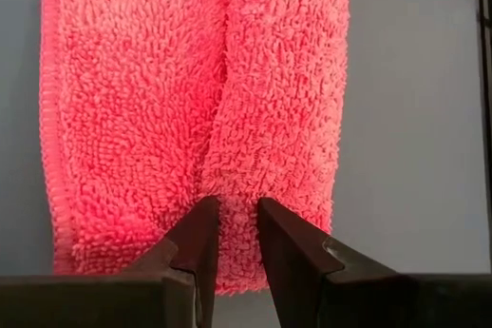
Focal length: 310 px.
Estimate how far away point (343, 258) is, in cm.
6.4
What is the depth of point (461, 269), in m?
0.191
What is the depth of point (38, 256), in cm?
9.5
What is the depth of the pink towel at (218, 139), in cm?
10.8
